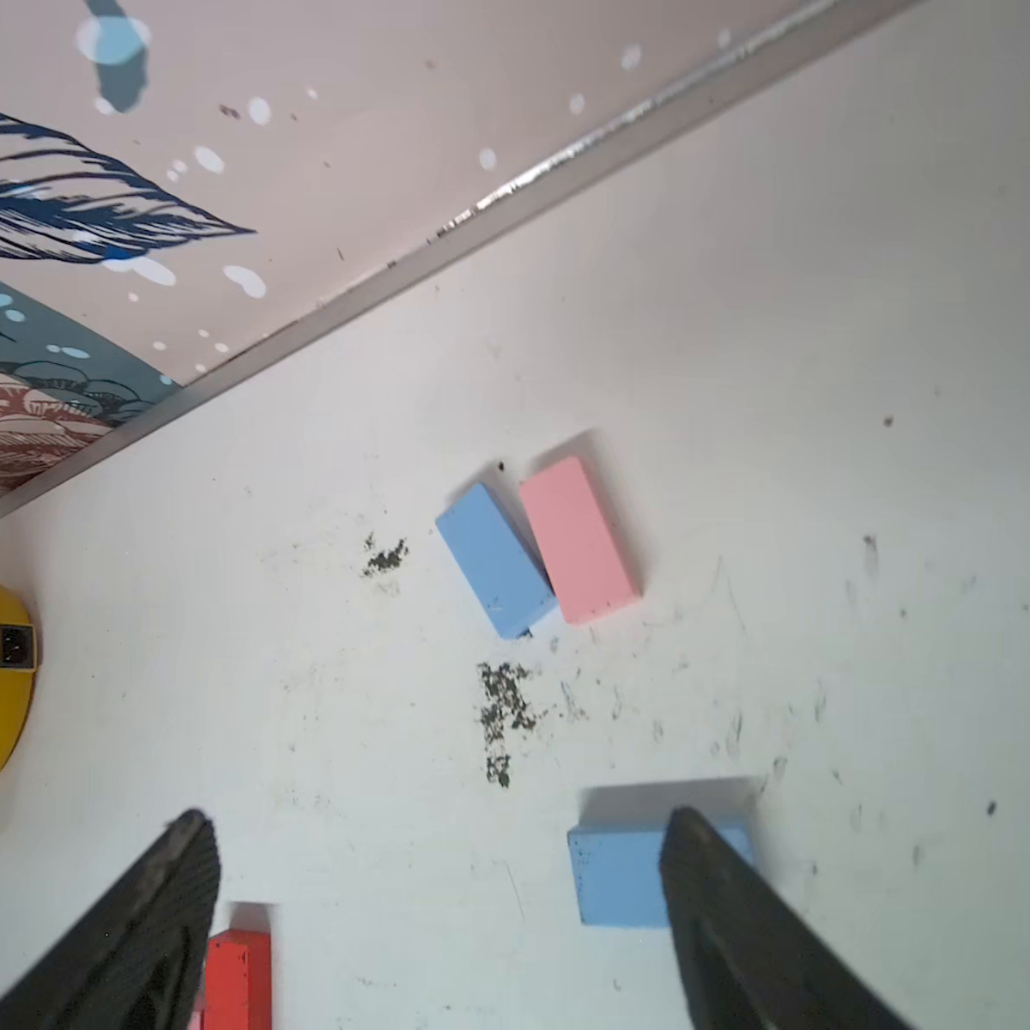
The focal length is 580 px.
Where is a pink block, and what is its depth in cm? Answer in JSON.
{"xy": [582, 560], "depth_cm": 23.1}
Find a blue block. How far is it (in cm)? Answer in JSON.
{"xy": [507, 581], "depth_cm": 24.6}
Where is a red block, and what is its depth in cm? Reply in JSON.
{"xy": [239, 953], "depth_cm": 27.2}
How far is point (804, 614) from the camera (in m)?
0.203
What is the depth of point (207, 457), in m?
0.383
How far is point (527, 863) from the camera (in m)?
0.231
